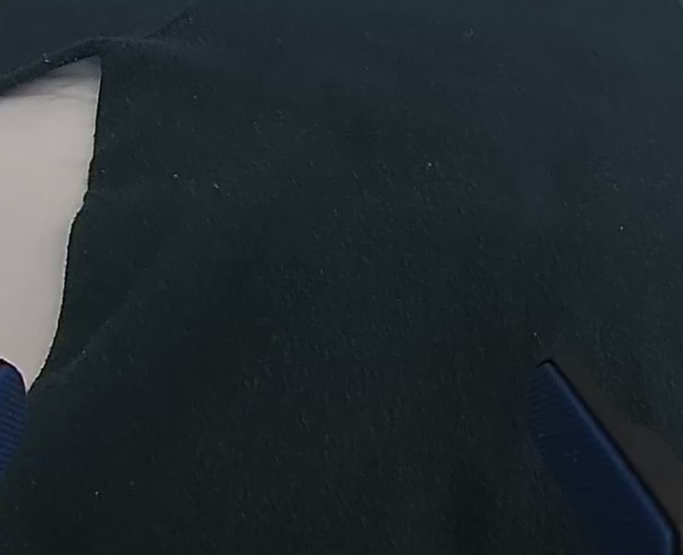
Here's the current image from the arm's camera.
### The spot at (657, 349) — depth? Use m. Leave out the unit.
0.253

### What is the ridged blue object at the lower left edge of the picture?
A gripper finger

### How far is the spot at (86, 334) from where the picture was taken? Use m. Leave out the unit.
0.228

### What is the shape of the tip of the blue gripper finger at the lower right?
It is long and narrow, slanting up to a blunt, angular tip.

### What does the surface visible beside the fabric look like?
It is a plain, smooth, pale whitish surface.

